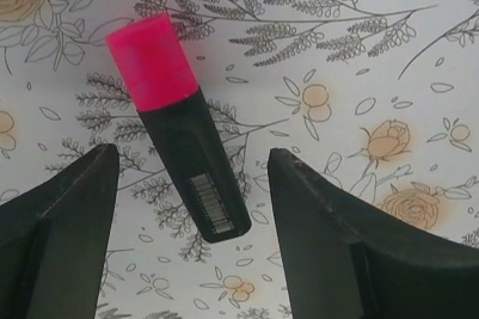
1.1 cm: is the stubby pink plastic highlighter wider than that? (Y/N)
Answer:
Y
